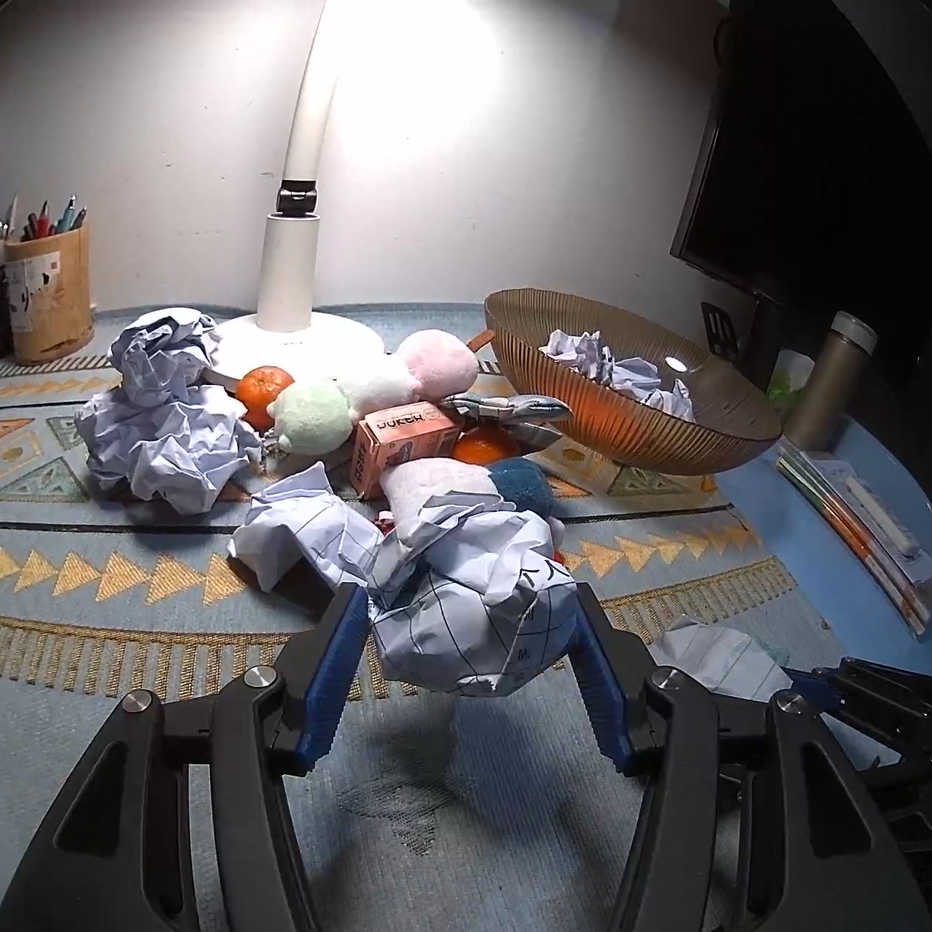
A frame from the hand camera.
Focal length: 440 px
Which side of the image would the brown ribbed bowl at pixel x=738, y=425 move toward on its way to the plush toy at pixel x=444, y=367, the left or the right?
Answer:
Left.
State whether the white desk lamp lies to the right or left of the brown ribbed bowl at pixel x=738, y=425 as seen in the image.
Answer:
Left.
What depth direction, closer to the camera or farther from it, takes the plush toy to the brown ribbed bowl at pixel x=738, y=425?
Answer:
Farther.
Hey, can you tell me if the plush toy is wider than 0.02 m? True or false?
Answer:
True.
